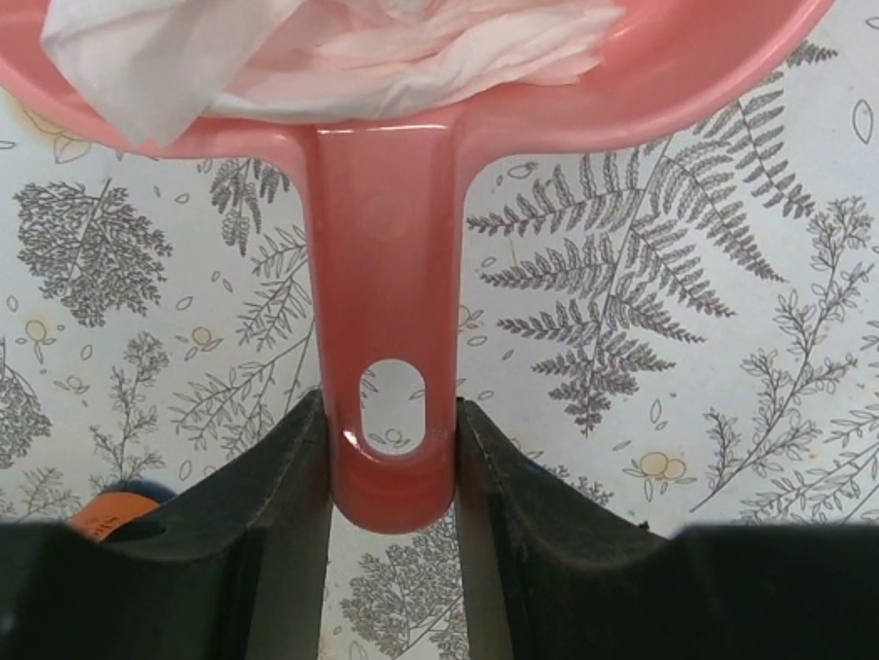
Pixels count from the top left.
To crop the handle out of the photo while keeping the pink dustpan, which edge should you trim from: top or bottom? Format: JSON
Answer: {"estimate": "bottom"}
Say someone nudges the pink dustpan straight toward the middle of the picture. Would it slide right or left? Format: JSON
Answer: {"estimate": "left"}
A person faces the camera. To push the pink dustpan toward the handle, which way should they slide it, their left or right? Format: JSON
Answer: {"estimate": "right"}
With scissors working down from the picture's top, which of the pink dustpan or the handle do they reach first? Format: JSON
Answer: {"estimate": "the pink dustpan"}
